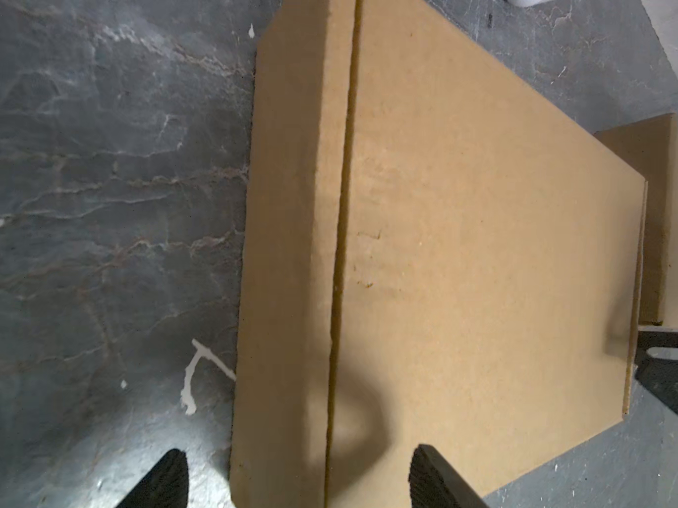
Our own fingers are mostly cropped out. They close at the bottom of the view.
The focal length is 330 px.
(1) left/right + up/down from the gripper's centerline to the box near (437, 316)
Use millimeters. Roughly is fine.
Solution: Right 49 mm, up 26 mm
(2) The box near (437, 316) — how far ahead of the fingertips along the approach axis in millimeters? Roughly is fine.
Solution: Approximately 35 mm
